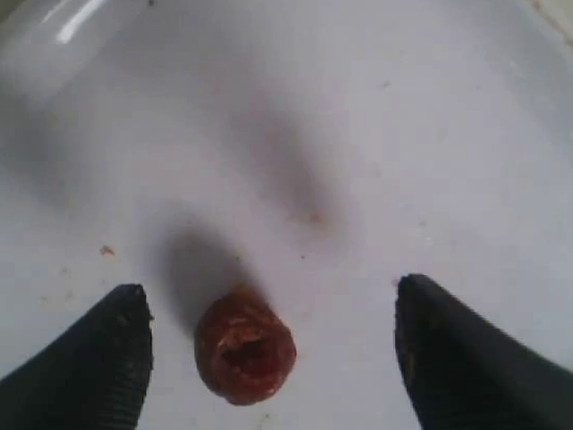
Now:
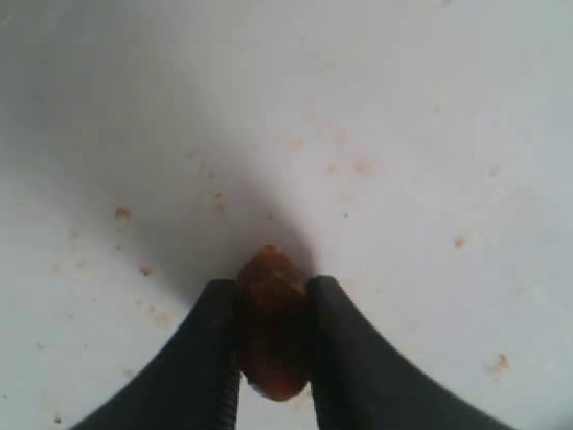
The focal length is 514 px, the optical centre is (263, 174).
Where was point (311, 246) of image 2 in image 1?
[271, 284]
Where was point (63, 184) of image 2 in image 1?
[59, 227]
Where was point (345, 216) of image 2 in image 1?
[300, 258]
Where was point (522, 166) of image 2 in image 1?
[442, 221]
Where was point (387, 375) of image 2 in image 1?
on the gripper
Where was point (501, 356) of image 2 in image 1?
hidden
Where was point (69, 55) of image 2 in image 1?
[72, 119]
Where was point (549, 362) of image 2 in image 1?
hidden
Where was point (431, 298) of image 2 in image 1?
[371, 330]
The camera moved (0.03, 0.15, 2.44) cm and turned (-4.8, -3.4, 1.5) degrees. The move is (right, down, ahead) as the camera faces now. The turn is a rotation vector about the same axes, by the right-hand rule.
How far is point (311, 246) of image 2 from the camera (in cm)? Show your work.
In image 1: (271, 284)
Lens distortion: small
Without the rotation = (271, 284) rotated by (4.8, 3.4, -1.5) degrees = (304, 239)
Parallax in x = 304 - 311 = -7 px, too small to triangulate
Depth ~ 12.4 cm
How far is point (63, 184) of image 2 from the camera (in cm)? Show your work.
In image 1: (59, 227)
Lens distortion: small
Without the rotation = (59, 227) rotated by (4.8, 3.4, -1.5) degrees = (95, 188)
Parallax in x = 95 - 63 = 32 px
Pixels from centre = 95 - 263 = -168 px
Depth = (focal length * move right - pixels from centre * move ahead) / parallax = (514 * 0.03 - (-168) * 2.44) / 32 = (15.42 - (-409.92)) / 32 = 425.34 / 32 = 13.3 cm
